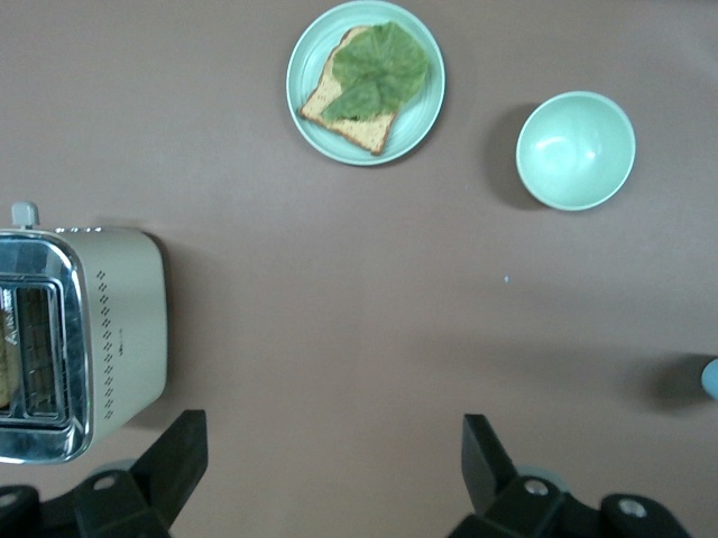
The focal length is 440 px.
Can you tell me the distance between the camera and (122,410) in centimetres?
52.2

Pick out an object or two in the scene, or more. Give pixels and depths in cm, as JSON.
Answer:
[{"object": "green bowl", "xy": [576, 150], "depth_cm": 54.1}]

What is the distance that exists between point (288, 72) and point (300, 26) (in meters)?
0.070

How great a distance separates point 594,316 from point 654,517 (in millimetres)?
541

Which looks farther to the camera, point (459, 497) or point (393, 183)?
point (459, 497)

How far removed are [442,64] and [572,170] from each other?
0.688 feet

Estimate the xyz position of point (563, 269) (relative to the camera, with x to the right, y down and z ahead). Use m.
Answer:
(0.265, -0.006, 0.571)

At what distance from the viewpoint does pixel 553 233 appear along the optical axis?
0.568 meters

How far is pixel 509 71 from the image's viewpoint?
550 millimetres

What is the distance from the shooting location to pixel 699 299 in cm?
56.2

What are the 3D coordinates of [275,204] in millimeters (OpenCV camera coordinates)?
(-118, -94, 591)

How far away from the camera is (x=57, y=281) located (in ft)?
1.426

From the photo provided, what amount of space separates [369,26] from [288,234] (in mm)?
284

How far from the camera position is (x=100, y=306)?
0.467 m

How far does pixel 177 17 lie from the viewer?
0.573 meters

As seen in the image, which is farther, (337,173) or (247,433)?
(247,433)

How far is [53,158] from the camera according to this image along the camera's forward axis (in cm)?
60.6

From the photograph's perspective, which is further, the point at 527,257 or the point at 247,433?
the point at 247,433
